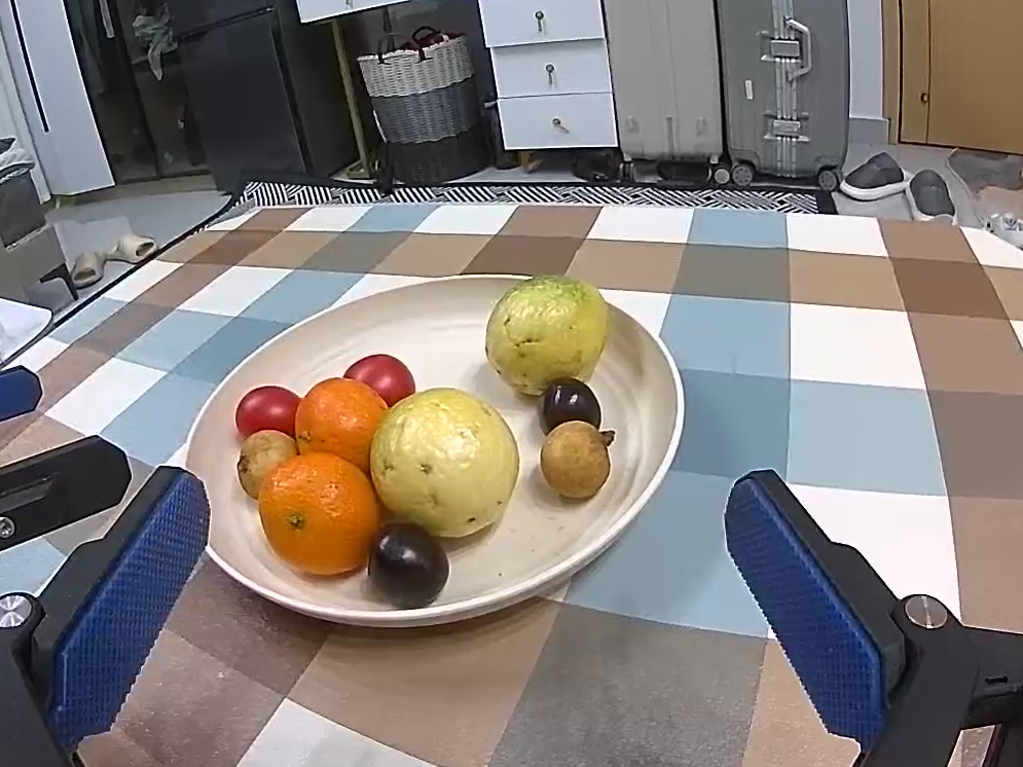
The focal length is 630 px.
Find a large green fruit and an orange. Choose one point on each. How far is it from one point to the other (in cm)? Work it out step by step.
Large green fruit: pixel (440, 452), depth ≈ 20.3 cm
Orange: pixel (321, 513), depth ≈ 20.8 cm
Difference across the image ≈ 4.9 cm
Depth difference = 20.8 − 20.3 = 0.5 cm
Total distance = √(difference across the image² + depth difference²) = √(4.9² + 0.5²) = 4.9 cm
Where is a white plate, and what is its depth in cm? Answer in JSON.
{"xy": [429, 327], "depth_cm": 35.6}
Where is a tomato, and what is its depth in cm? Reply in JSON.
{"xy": [384, 373], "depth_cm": 27.5}
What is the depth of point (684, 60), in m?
1.643
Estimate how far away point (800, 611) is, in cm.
7.4
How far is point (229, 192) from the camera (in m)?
2.568
